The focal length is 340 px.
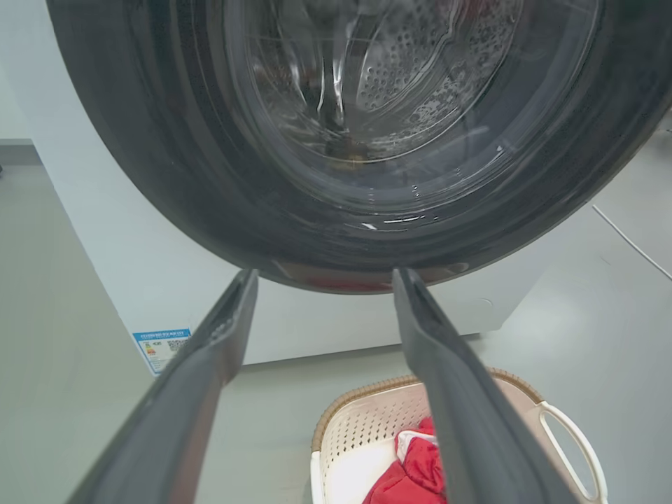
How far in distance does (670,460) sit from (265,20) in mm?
907

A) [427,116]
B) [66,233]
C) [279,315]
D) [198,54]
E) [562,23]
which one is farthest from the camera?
[66,233]

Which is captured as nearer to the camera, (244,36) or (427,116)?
(244,36)

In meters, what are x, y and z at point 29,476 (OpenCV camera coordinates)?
(-0.390, 0.285, 0.385)

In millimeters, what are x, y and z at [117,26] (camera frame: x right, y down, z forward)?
(-142, -146, 215)

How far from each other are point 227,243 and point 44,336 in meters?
0.437

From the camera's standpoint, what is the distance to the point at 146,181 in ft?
0.960

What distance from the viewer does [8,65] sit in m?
0.232

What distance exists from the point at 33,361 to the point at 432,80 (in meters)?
0.684

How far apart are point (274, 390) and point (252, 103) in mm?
430

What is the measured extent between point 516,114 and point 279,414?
1.652 ft

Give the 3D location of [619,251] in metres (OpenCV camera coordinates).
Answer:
(0.891, -0.001, 1.069)

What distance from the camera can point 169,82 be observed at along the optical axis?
24.9 centimetres

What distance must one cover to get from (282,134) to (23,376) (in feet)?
1.766

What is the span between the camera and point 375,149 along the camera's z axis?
387 millimetres

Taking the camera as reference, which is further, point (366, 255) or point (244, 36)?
point (366, 255)

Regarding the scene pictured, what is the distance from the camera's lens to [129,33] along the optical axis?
220mm

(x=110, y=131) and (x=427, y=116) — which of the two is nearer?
(x=110, y=131)

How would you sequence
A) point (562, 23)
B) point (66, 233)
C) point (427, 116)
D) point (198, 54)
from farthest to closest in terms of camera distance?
point (66, 233) > point (427, 116) > point (562, 23) > point (198, 54)

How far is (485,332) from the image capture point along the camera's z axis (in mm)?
655

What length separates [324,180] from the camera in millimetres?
366

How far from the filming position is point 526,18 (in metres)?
0.318

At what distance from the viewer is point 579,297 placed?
86.7 cm
